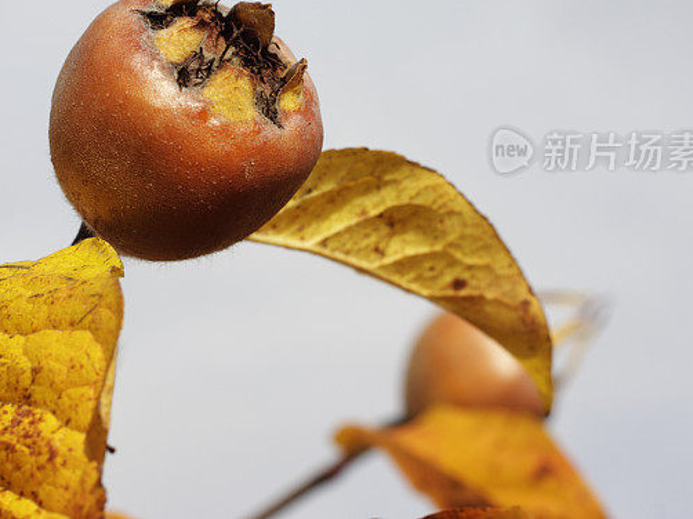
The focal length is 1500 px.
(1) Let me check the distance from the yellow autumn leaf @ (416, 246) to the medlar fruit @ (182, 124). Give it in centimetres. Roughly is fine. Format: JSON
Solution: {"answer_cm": 6}
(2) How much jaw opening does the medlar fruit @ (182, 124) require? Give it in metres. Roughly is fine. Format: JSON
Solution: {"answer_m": 0.03}
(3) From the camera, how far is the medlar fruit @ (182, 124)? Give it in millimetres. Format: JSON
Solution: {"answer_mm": 171}
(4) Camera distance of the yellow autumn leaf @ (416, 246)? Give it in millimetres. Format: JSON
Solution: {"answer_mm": 213}
